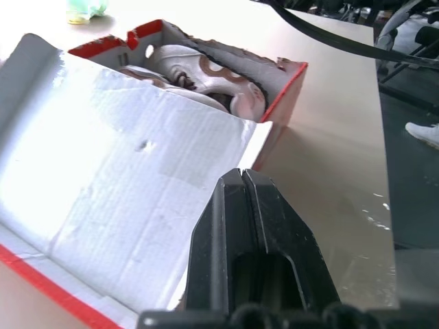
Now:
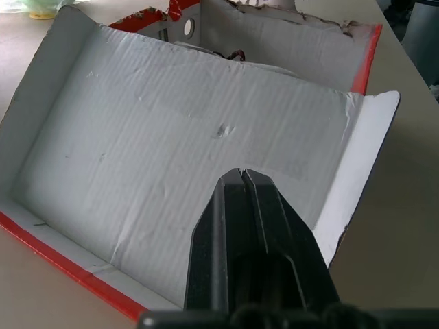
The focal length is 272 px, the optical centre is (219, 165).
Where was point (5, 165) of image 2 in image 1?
out of view
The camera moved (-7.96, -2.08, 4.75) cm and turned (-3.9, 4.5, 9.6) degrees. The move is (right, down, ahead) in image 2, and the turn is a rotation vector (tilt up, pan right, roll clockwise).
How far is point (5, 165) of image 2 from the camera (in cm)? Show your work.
Match in image 1: out of view, so can't triangulate
Estimated depth ≈ 16.0 cm
